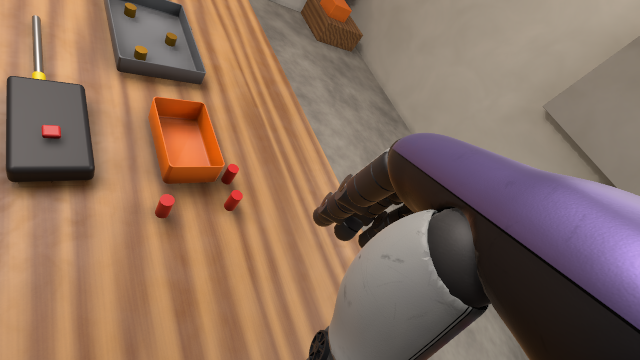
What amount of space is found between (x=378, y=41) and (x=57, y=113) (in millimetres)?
3389

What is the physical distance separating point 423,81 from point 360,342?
3189 millimetres

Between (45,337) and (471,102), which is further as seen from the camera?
(471,102)

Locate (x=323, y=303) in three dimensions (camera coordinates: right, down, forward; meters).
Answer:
(0.006, 0.214, 0.552)

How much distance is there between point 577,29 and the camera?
2137mm

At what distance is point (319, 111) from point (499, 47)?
1507mm

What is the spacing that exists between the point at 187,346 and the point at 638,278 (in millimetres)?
456

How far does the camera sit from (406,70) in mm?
3142

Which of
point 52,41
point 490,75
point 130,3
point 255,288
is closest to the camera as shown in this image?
point 255,288

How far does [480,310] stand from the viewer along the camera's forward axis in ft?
0.394

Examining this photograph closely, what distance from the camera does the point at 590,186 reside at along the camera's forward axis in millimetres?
96

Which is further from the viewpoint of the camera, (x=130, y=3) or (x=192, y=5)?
(x=192, y=5)

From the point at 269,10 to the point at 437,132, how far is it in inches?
75.91

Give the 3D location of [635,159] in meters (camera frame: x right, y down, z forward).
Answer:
(1.875, -0.122, 1.894)

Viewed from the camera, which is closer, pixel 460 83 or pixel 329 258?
pixel 329 258

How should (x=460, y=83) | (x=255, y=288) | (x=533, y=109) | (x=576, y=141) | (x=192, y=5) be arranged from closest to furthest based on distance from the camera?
(x=255, y=288)
(x=192, y=5)
(x=576, y=141)
(x=533, y=109)
(x=460, y=83)

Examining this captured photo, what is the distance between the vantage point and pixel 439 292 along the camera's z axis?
11.7 centimetres

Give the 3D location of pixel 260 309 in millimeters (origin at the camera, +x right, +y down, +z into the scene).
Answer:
(-91, 198, 486)

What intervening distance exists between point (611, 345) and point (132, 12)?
34.31 inches

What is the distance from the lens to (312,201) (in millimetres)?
680

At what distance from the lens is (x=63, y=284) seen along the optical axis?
0.376 m

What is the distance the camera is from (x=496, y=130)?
2541mm

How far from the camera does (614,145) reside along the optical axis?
196.1cm
